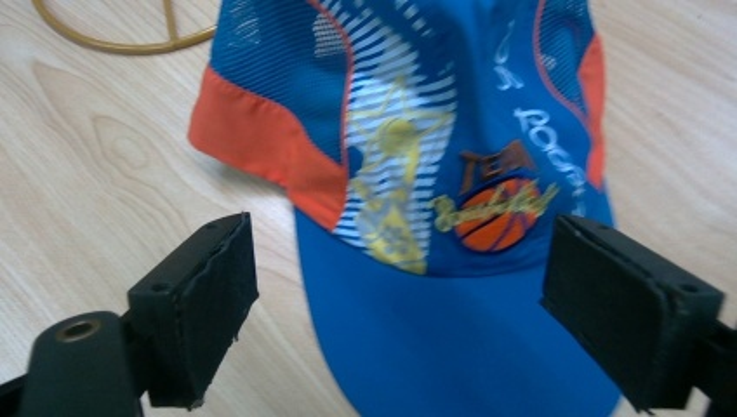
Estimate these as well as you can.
Pixel (371, 218) further away than pixel (89, 119)?
No
Pixel (372, 205) further away than pixel (32, 251)?
No
Pixel (23, 315) further away than pixel (146, 115)?
No
How far does the camera sit from pixel (162, 171)?
Roughly 20.1 cm
Give an estimate of the distance between pixel (23, 315) and pixel (372, 205).
Roughly 17.0 cm
If you stretched a string from pixel (146, 115) straight to pixel (32, 251), how long would it be?
Roughly 8.8 cm
What is the direct line distance between pixel (371, 218) and pixel (89, 119)?
Roughly 17.6 cm
